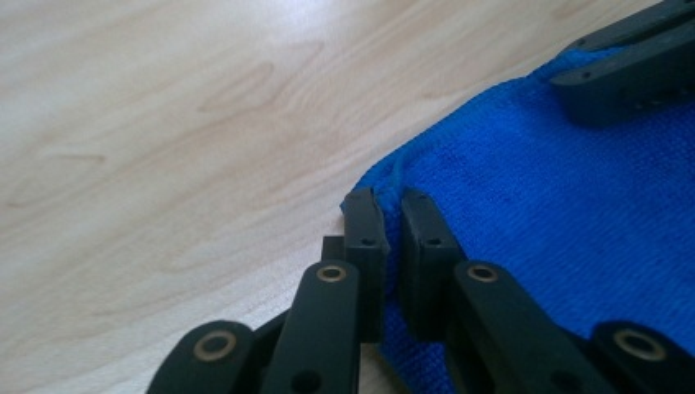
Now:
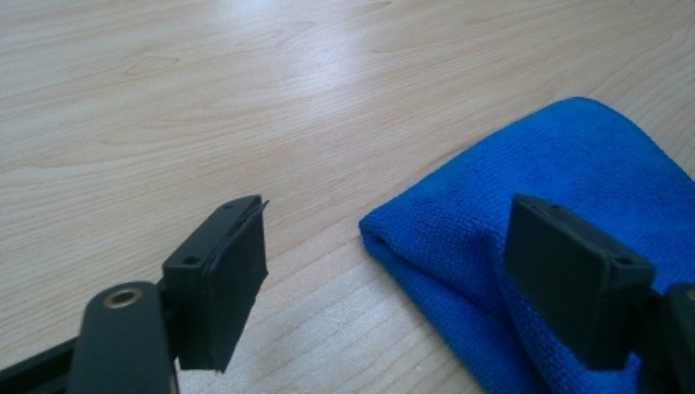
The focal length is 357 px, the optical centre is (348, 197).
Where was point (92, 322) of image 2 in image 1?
on the gripper
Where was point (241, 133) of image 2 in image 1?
hidden
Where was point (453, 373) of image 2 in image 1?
out of view
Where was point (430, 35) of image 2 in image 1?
[506, 49]
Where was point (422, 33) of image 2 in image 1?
[493, 47]
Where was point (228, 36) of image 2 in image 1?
[184, 92]
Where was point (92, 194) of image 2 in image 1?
out of view
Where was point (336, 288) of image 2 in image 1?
out of view
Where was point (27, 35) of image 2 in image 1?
out of view
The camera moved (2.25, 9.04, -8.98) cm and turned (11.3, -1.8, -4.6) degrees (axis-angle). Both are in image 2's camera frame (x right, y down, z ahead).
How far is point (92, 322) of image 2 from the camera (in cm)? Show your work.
Match in image 1: it moves with the camera, so can't triangulate
Estimated depth ~ 5.7 cm
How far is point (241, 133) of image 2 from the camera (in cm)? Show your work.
Match in image 1: hidden, so can't triangulate
Estimated depth ~ 18.9 cm
